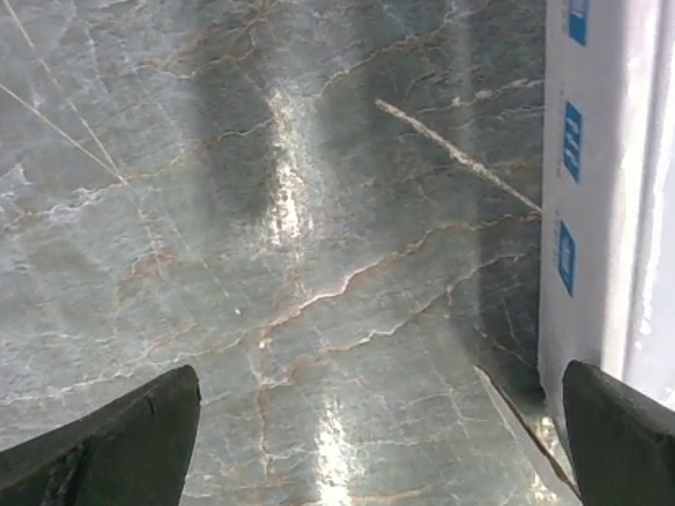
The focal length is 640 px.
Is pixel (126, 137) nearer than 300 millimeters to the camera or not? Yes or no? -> yes
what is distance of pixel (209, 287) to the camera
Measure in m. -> Depth: 0.202 meters.
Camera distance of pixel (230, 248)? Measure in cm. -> Looks like 19.5 centimeters.
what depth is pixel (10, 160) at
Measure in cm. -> 18.5 centimeters.
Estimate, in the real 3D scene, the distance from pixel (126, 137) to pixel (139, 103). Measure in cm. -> Just about 1.1 centimeters.
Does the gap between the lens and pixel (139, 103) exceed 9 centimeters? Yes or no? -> yes
